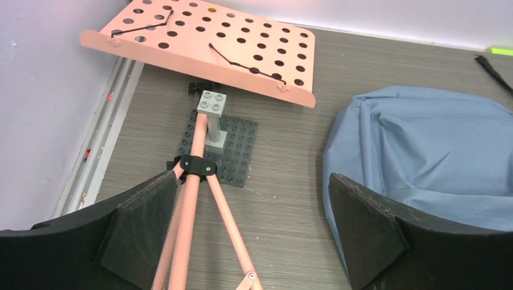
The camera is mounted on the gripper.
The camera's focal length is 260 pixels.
In the pointing direction, the distance still to close between the jaws and the light grey brick at [212, 104] is 183 mm.
The Euclidean distance from the gripper fingertips to the dark studded baseplate at [232, 148] is 329 mm.
The left-right offset of the light grey brick at [212, 104] with respect to the end effector is 54 mm left.
